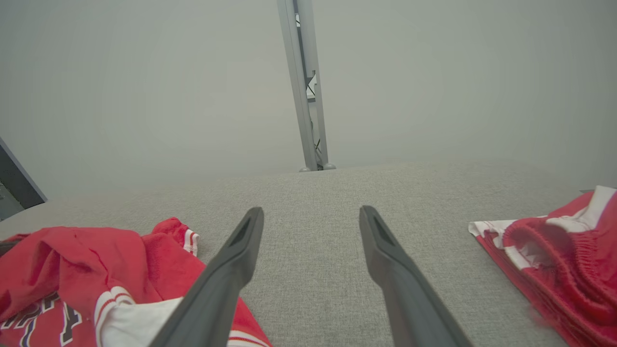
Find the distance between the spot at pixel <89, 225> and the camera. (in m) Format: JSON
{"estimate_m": 0.354}

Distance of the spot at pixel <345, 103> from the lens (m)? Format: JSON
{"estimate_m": 0.645}

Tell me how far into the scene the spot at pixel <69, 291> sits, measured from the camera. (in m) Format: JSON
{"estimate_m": 0.162}

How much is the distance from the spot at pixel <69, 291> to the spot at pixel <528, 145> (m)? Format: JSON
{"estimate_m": 0.930}

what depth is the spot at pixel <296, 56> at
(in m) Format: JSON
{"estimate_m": 0.599}

